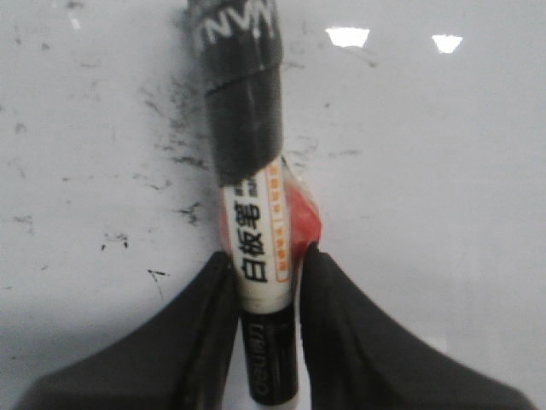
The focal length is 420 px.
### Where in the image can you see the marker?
255,223

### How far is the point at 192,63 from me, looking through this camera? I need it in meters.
0.115m

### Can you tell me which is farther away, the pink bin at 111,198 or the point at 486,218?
This image doesn't seem to have a pink bin in it.

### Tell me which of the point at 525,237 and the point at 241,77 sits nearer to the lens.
the point at 241,77

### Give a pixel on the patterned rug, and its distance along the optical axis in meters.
I don't see the patterned rug anywhere in the frame.

